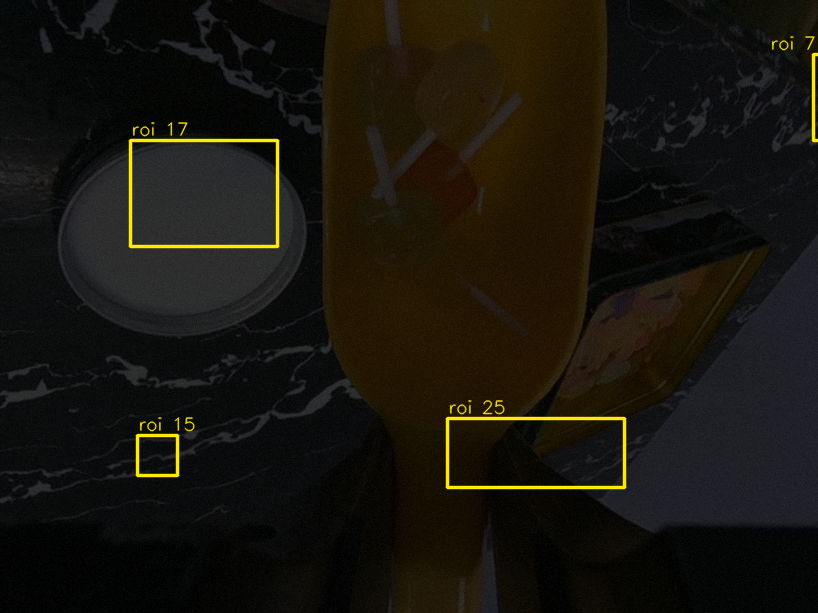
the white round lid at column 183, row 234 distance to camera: 20.8 centimeters
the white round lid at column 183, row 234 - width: 8.6 centimeters
